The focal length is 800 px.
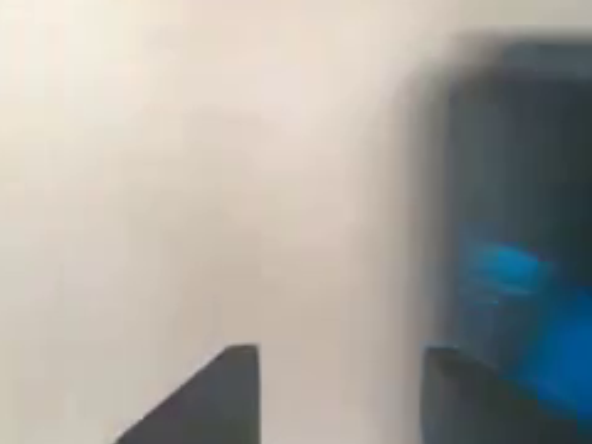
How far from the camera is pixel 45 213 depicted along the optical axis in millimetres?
160

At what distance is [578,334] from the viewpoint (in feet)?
0.534

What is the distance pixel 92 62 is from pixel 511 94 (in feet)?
0.293

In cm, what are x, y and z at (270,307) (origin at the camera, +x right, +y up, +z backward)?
(-0.6, -1.8, -16.5)

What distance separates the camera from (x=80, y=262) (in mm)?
161

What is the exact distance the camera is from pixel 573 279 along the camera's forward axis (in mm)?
166

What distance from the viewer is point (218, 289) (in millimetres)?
164

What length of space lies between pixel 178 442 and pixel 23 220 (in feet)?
0.323

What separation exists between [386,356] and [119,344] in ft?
0.183

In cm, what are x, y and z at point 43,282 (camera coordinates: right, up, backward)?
(-5.2, -1.2, -15.9)

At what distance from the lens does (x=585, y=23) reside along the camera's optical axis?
0.179m

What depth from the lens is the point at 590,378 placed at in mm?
161

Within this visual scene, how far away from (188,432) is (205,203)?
0.302 feet

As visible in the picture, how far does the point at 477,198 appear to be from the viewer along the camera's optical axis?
0.556 ft

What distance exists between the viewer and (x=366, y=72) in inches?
6.75

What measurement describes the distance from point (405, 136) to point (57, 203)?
2.92 inches

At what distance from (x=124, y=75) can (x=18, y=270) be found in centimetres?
4.6

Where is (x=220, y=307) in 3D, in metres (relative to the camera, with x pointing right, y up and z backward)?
(-0.016, -0.018, -0.164)
